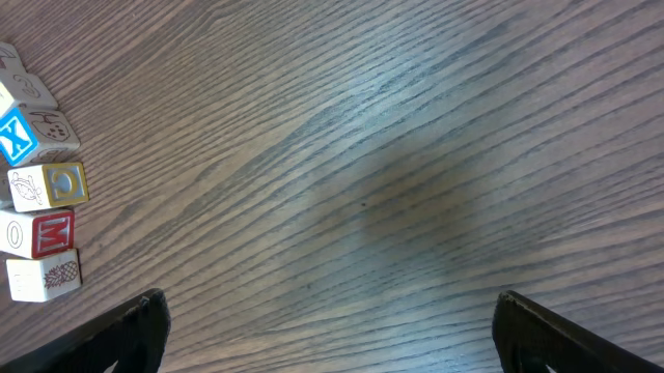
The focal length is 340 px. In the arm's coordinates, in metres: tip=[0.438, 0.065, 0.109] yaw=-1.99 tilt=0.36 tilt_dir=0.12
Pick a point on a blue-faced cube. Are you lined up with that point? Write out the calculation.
Blue-faced cube: at (37, 136)
Spot straight below the gripper: (365, 220)
Gap right in the picture ≈ -0.215 m
Gap up in the picture ≈ 0.051 m
Picture right, in the arm's axes = (cos(yaw), sin(yaw)) = (cos(-1.99), sin(-1.99)) = (-0.407, -0.913)
Picture up, in the arm's axes = (-sin(yaw), cos(yaw)) = (0.913, -0.407)
Move = gap right × picture right + gap up × picture up = -0.215 × (-0.407, -0.913) + 0.051 × (0.913, -0.407) = (0.134, 0.176) m
Target = tip + move = (0.438, 0.065) + (0.134, 0.176) = (0.572, 0.241) m
Length of the move = √(0.134² + 0.176²) = 0.221 m
Lined up (within 0.02 m)? 0.221 ≥ 0.02, so no
